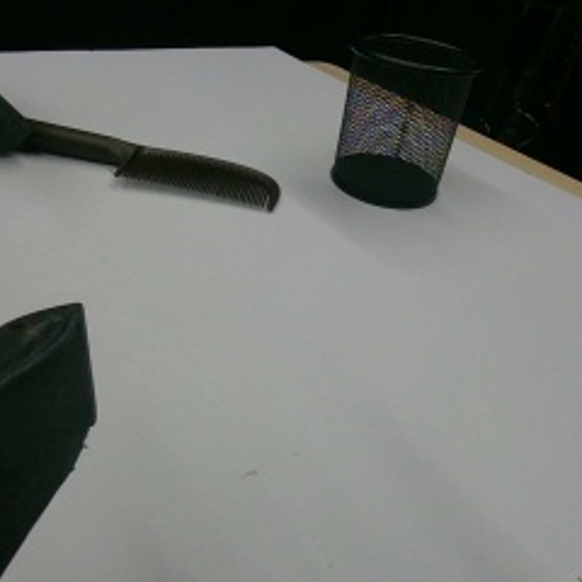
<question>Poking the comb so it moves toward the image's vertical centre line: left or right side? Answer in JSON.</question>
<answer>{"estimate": "left"}</answer>
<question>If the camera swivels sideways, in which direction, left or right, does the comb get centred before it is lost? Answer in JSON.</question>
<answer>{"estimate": "left"}</answer>
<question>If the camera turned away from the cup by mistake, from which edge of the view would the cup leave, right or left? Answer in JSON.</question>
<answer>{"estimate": "right"}</answer>
